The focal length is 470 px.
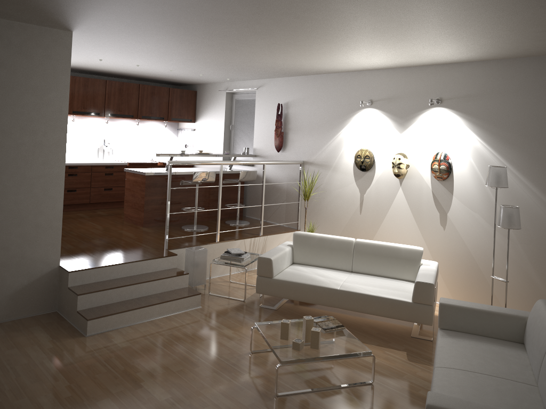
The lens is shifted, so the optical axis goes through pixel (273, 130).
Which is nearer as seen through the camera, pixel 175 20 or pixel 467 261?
pixel 175 20

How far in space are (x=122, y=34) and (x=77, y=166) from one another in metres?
3.77

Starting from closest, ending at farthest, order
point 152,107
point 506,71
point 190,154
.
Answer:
point 506,71, point 190,154, point 152,107

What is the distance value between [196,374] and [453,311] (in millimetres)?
2065

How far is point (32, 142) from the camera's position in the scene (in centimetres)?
447

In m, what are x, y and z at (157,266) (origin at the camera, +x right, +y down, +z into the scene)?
(-1.28, 1.51, 5.14)

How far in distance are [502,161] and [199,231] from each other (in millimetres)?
3985

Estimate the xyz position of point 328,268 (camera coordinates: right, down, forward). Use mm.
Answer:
(624, 1556, 5230)

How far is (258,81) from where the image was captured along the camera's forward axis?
792 cm

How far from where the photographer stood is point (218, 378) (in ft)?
11.5

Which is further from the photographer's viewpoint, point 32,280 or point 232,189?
point 232,189

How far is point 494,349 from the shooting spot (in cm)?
335

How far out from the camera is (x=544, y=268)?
183 inches

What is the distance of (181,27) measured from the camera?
428 centimetres

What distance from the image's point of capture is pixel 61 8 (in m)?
3.78

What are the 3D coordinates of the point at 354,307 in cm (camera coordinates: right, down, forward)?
(79, 172, 452)

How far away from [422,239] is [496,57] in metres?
2.27

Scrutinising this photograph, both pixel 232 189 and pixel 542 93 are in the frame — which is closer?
pixel 542 93

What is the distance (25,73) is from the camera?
442cm

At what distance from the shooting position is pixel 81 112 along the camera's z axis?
7.74 m

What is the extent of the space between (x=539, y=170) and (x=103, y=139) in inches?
269

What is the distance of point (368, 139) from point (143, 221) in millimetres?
3387

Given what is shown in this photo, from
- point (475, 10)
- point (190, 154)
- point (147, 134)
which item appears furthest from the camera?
point (147, 134)
